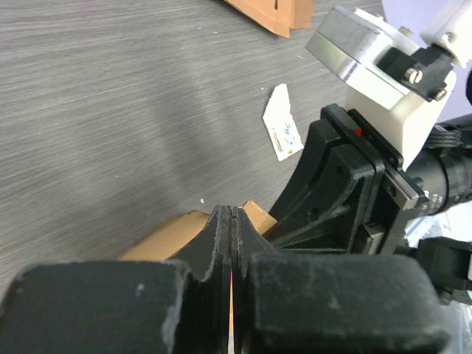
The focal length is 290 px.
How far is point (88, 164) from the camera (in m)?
0.269
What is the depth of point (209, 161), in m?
0.339
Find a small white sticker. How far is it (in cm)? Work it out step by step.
Position in the image: (277, 117)
Endpoints: (272, 93), (289, 156)
Span in pixels = √((289 − 272)² + (156 − 93)²) = 65 px
True span ≈ 8.9 cm
Depth = focal length × true span ÷ span in pixels = 290 × 8.9 ÷ 65 = 39.7 cm
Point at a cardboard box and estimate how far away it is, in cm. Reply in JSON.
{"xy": [277, 15], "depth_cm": 40.1}
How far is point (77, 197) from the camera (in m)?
0.262
